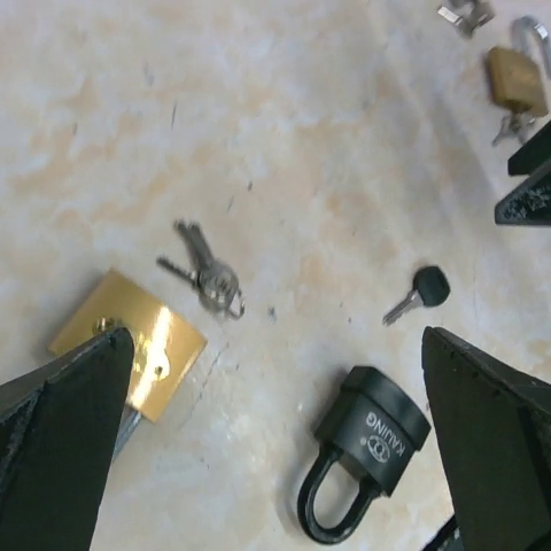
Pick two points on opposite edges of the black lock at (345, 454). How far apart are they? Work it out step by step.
Physical size: about 5.2 cm
Edges: (316, 435), (395, 487)
Size in pixels = sqrt((395 - 316)^2 + (487 - 435)^2) = 95 px
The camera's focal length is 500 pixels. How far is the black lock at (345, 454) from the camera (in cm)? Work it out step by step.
Distance = focal length * physical size / size in pixels = 500 * 5.2 / 95 = 27.4 cm
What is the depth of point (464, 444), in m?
0.114
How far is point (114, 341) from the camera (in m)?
0.130
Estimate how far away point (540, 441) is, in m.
0.081
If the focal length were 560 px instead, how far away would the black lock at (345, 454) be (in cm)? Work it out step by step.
Distance = focal length * physical size / size in pixels = 560 * 5.2 / 95 = 30.7 cm
